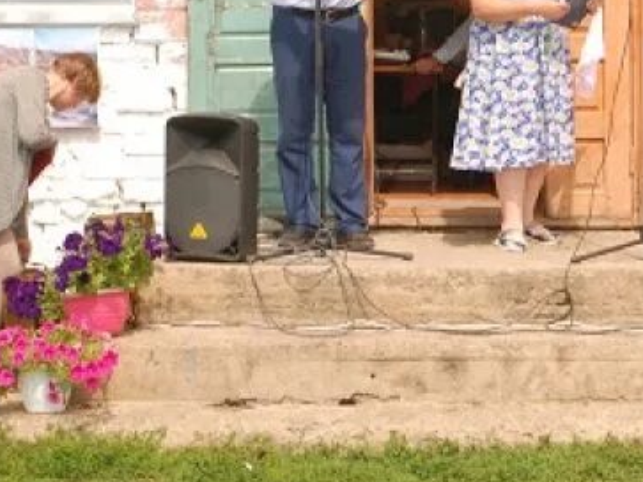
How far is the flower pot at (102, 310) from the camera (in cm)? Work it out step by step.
Endpoints: (63, 313), (132, 313)
Actual size ≈ 25.1 cm
Apparent size = 132 − 63 = 69 px
Focal length ≈ 1780 px
Depth = focal length × actual size ÷ apparent size = 1780 × 25.1 ÷ 69 = 647.5 cm
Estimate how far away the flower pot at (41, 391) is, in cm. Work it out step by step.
Endpoints: (18, 390), (71, 390)
Actual size ≈ 18.2 cm
Apparent size = 71 − 18 = 53 px
Depth = focal length × actual size ÷ apparent size = 1780 × 18.2 ÷ 53 = 611.2 cm
